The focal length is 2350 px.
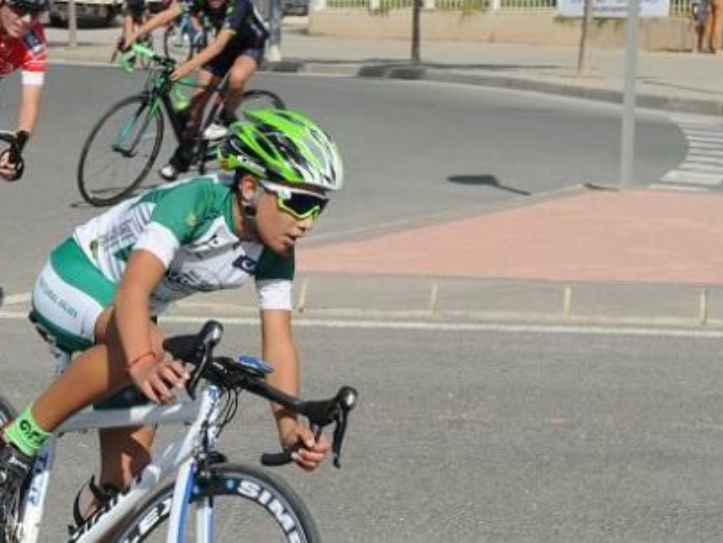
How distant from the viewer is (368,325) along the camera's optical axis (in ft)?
40.5

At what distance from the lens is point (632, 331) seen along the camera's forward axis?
1230cm

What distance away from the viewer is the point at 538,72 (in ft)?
120

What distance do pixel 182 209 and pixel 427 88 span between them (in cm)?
2815

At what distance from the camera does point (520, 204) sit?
57.3 ft

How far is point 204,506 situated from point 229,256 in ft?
1.98

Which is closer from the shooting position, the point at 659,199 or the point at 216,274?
the point at 216,274

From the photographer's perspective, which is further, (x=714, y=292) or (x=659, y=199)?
(x=659, y=199)

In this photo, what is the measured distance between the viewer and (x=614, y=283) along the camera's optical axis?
13.2 m

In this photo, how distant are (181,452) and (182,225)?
0.51 m

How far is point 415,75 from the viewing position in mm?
36616

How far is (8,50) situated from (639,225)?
5275 mm

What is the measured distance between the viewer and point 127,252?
18.6 ft

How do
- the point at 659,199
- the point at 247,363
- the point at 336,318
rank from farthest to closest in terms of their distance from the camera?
the point at 659,199, the point at 336,318, the point at 247,363

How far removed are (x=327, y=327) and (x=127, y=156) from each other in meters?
5.92

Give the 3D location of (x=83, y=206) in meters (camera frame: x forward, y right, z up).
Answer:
(17.58, -2.09, 0.49)

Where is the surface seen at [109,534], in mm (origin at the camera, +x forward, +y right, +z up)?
(5441, -586, -615)

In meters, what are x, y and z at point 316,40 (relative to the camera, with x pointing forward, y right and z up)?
(49.41, -0.94, 4.83)

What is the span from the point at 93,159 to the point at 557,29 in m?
29.4

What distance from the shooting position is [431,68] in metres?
37.1

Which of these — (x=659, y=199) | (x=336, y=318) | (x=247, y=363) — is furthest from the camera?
(x=659, y=199)

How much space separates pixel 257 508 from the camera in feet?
17.0
